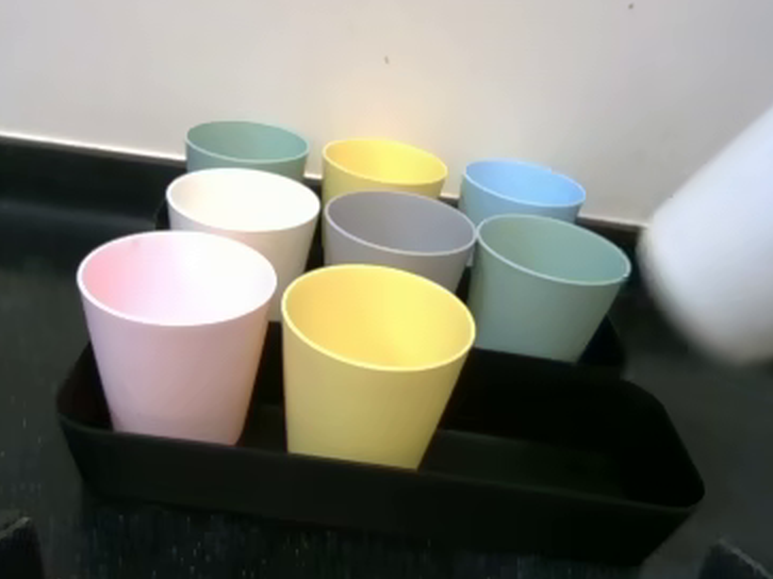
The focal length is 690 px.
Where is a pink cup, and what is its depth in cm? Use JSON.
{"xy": [177, 335], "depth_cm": 25.8}
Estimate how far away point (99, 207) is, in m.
0.53
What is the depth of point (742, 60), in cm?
44.8
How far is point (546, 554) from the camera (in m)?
0.30
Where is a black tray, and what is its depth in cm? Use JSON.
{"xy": [518, 501], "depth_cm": 27.4}
